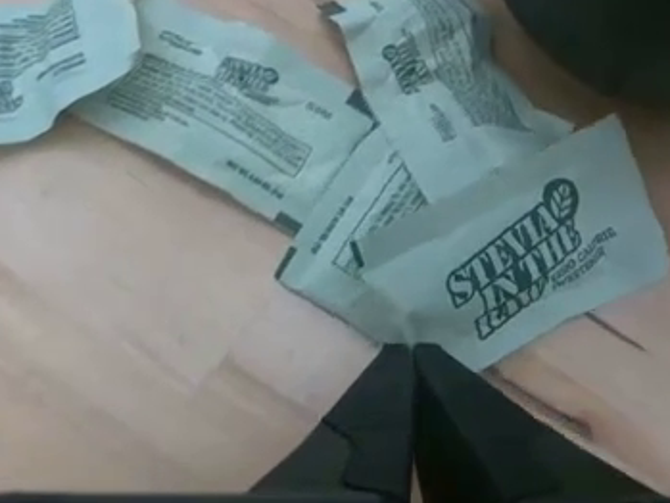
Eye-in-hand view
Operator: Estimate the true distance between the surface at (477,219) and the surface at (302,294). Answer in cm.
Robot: 3.5 centimetres
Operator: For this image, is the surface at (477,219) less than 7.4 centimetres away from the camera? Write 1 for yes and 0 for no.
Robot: 0
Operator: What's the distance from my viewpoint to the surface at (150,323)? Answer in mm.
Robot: 111 millimetres or so.
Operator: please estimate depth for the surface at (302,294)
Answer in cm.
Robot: Maybe 11.4 centimetres.
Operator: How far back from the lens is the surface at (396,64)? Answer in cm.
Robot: Close to 12.9 centimetres.
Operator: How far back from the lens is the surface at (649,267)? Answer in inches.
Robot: It's roughly 4.7 inches from the lens.
